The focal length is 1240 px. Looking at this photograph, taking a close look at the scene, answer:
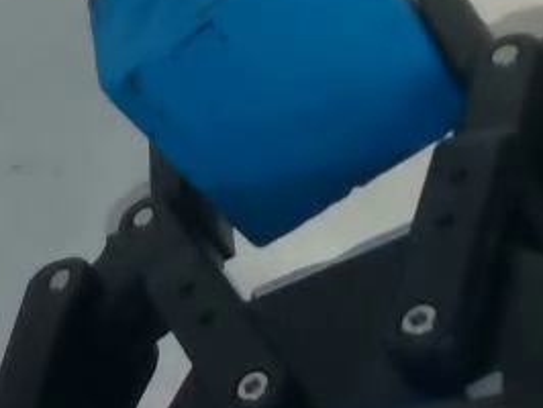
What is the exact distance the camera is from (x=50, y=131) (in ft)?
1.436

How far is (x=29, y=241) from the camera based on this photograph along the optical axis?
46.6 cm

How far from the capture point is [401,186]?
1.621 ft

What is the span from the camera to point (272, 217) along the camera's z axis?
207mm

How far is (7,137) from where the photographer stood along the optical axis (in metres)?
0.435

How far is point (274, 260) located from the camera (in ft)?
1.639

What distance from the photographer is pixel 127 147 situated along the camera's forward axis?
1.476 feet
